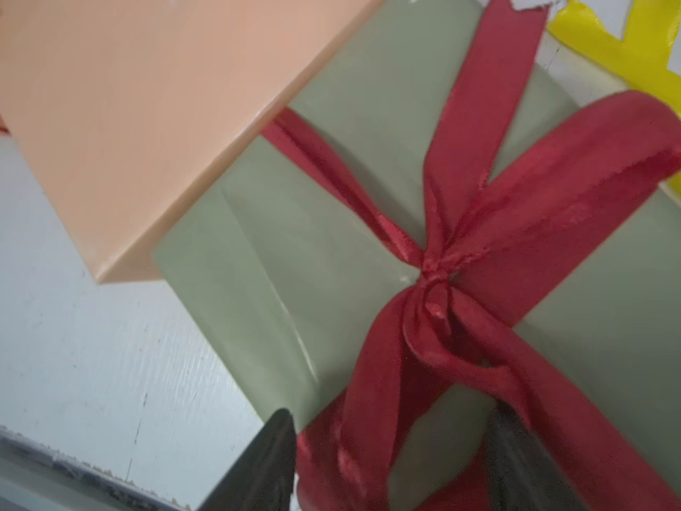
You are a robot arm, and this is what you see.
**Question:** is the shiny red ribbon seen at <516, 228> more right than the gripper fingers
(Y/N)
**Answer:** Y.

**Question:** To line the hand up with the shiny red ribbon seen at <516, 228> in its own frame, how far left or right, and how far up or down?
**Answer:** Shift 3.6 cm right and 4.4 cm up.

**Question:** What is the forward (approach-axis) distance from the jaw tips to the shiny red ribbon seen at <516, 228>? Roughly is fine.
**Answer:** 1 inch.

